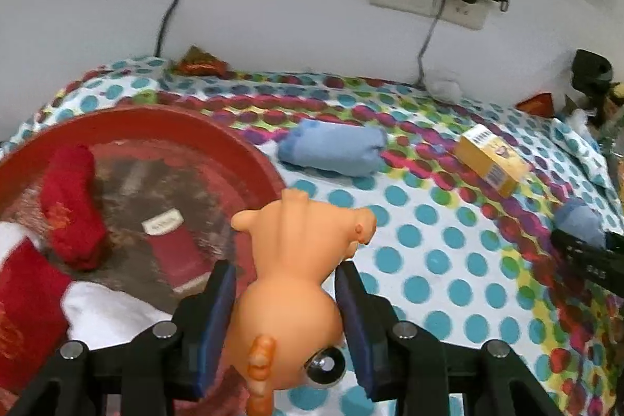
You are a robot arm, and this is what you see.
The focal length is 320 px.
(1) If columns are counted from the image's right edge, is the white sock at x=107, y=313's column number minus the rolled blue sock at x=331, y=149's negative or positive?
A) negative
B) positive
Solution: B
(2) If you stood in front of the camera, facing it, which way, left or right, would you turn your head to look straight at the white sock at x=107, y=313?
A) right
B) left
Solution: A
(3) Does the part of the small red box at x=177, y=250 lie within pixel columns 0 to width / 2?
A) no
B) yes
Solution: B
